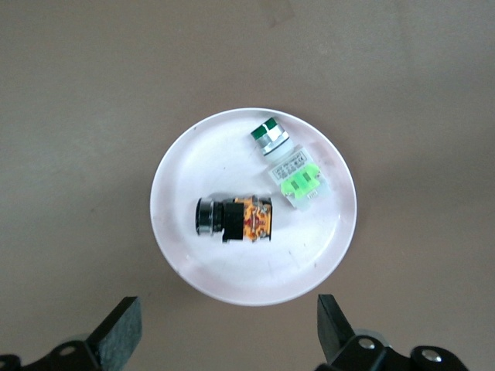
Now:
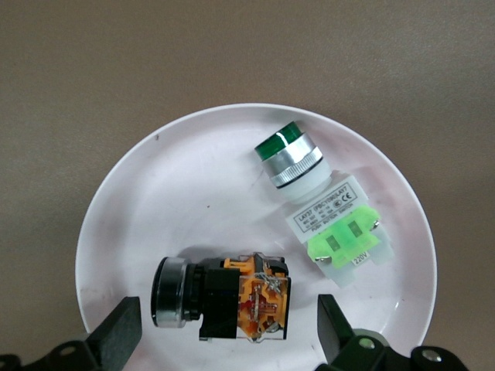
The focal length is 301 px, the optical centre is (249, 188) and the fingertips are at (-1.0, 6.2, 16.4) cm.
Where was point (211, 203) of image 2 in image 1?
[226, 166]
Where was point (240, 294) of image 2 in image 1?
[244, 215]
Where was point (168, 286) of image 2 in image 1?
[204, 213]
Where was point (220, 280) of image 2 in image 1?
[233, 208]
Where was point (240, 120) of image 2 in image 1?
[241, 116]
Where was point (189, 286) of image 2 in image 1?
[216, 213]
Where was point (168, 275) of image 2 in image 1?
[203, 207]
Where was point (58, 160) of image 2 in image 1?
[134, 143]
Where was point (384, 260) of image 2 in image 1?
[327, 195]
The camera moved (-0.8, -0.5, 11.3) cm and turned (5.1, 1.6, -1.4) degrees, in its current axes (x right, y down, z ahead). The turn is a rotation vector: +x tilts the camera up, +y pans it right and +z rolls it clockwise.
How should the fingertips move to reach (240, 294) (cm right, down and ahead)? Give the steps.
Match in image 1: (244, 215)
Lens distortion: small
Without the rotation = (244, 215) rotated by (-5.1, -1.6, 1.4) degrees = (234, 242)
Parallax in y = 242 - 294 = -52 px
Pixels from centre = 242 - 188 = 54 px
Depth = (focal length · move down - pixels from centre · move ahead) / parallax = (301 · (-0.5) - 54 · 11.3) / (-52) = (-150.5 - 610.2) / (-52) = -760.7 / (-52) = 14.6 cm
Right of the camera = (x - centre x) · depth / focal length = (240 - 249) · 14.6 / 301 = -0.4 cm
Down from the camera = (y - centre y) · depth / focal length = (294 - 188) · 14.6 / 301 = 5.1 cm
Offset = (right, down, depth) - fingertips = (-0.4, 5.1, 14.6) - (-1.0, 6.2, 16.4) = (0.6, -1.1, -1.8) cm
Between the fingers? maybe
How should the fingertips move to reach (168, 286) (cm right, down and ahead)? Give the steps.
Match in image 1: (204, 213)
Lens distortion: small
Without the rotation = (204, 213) rotated by (-5.1, -1.6, 1.4) degrees = (194, 239)
Parallax in y = 239 - 286 = -47 px
Pixels from centre = 239 - 188 = 51 px
Depth = (focal length · move down - pixels from centre · move ahead) / parallax = (301 · (-0.5) - 51 · 11.3) / (-47) = (-150.5 - 576.3) / (-47) = -726.8 / (-47) = 15.5 cm
Right of the camera = (x - centre x) · depth / focal length = (168 - 249) · 15.5 / 301 = -4.2 cm
Down from the camera = (y - centre y) · depth / focal length = (286 - 188) · 15.5 / 301 = 5.0 cm
Offset = (right, down, depth) - fingertips = (-4.2, 5.0, 15.5) - (-1.0, 6.2, 16.4) = (-3.2, -1.2, -0.9) cm
Between the fingers? maybe
